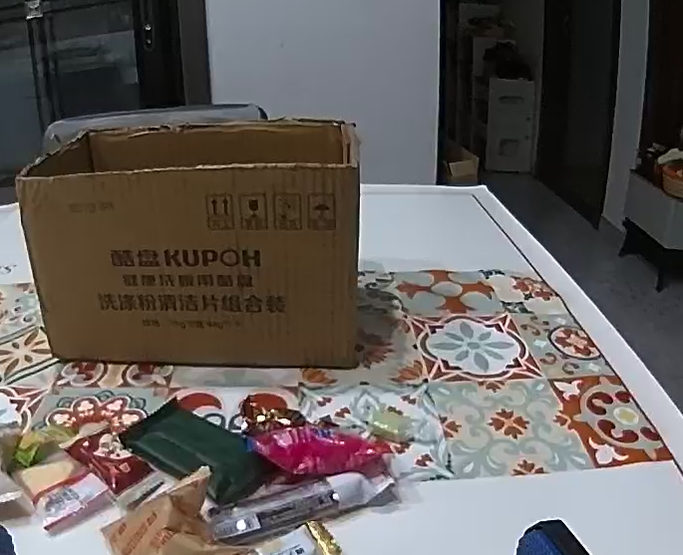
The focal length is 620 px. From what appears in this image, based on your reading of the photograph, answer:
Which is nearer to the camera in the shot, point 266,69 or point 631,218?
point 266,69

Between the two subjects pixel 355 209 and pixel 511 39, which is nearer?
pixel 355 209

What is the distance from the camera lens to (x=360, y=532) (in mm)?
300

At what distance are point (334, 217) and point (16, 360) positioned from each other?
0.280 m

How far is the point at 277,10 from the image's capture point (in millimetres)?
1445

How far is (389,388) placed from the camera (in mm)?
418

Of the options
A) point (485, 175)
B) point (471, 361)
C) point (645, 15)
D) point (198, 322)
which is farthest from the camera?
point (485, 175)

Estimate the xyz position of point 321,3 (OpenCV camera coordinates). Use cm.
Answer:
(-3.4, -69.5, 144.7)

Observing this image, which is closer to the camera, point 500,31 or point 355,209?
point 355,209

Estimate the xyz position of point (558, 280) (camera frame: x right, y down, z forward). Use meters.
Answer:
(0.214, 0.000, 0.579)

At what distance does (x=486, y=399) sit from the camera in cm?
40.7

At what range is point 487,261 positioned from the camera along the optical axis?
0.625 metres

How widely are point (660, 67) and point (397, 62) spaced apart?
1470 millimetres

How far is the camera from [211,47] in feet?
4.831

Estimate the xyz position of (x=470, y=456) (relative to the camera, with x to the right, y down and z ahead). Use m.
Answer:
(0.079, 0.106, 0.355)

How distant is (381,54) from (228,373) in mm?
1276

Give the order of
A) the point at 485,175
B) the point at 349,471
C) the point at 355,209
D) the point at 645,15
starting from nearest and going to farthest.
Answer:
the point at 349,471, the point at 355,209, the point at 645,15, the point at 485,175

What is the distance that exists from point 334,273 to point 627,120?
259.9cm

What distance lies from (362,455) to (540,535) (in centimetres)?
22.4

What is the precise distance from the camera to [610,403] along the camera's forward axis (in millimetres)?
404

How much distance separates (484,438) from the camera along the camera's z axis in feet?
1.213

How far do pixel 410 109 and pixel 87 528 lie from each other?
4.761ft

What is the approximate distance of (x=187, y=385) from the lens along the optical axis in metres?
0.417
